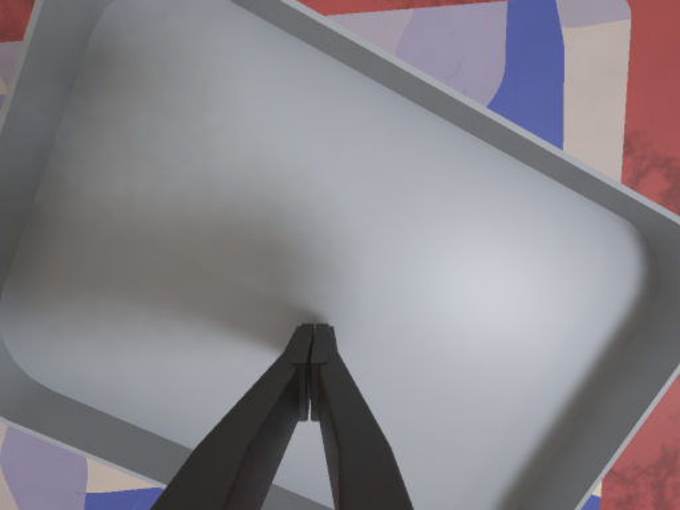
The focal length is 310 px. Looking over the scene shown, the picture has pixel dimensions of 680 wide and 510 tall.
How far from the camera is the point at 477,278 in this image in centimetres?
14.8

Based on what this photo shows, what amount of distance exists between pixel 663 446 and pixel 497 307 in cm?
12.9

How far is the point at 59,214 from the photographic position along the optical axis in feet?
0.465

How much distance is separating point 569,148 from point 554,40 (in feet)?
0.153

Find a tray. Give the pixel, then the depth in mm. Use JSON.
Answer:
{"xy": [314, 210], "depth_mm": 143}

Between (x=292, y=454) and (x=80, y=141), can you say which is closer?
(x=80, y=141)

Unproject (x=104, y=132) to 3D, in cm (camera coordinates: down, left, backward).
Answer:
(-5.4, 10.4, -13.6)

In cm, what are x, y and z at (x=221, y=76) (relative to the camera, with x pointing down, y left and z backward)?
(-7.7, 5.1, -13.3)

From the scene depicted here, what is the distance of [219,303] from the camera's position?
149 mm

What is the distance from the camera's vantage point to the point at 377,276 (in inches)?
5.82

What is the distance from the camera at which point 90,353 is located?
0.153 meters

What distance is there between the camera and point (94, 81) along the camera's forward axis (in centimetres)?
13.3

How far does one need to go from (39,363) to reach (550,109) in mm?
272

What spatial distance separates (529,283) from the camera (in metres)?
0.149

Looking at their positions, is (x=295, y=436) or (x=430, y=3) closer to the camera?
(x=430, y=3)

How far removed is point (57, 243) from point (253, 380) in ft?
0.367

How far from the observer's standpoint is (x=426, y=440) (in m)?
0.162
